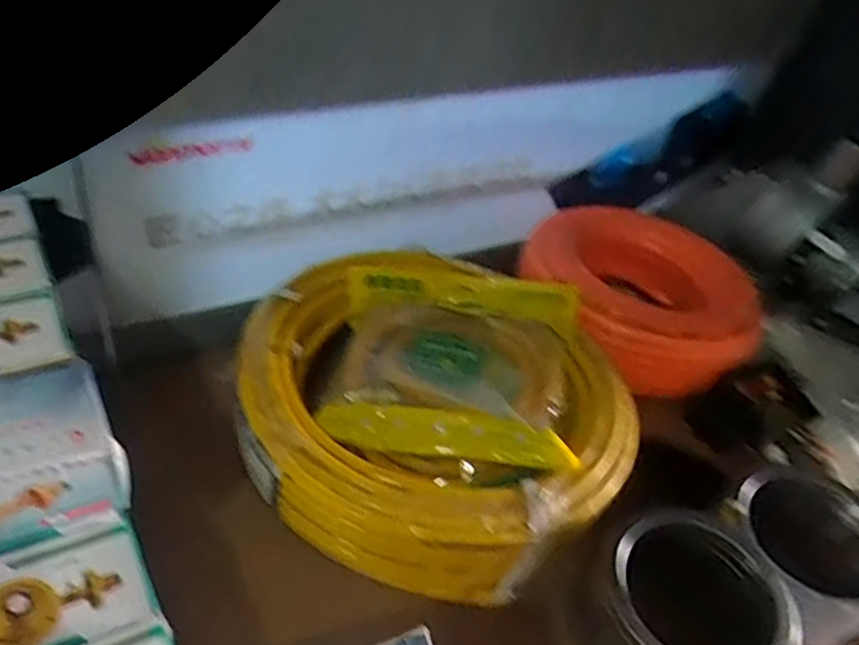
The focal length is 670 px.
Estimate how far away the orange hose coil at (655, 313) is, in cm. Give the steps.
Edges: (556, 212), (719, 378)
Real size ≈ 29.3 cm
Size in pixels = √((719 - 556)² + (378 - 212)²) = 233 px
Distance from the camera = focal length · real size / size in pixels = 670 · 29.3 / 233 = 84.3 cm
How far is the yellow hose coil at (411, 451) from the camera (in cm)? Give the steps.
Edges: (237, 428), (639, 428)
Real size ≈ 41.0 cm
Size in pixels = 639 - 237 = 402 px
Distance from the camera = focal length · real size / size in pixels = 670 · 41.0 / 402 = 68.3 cm
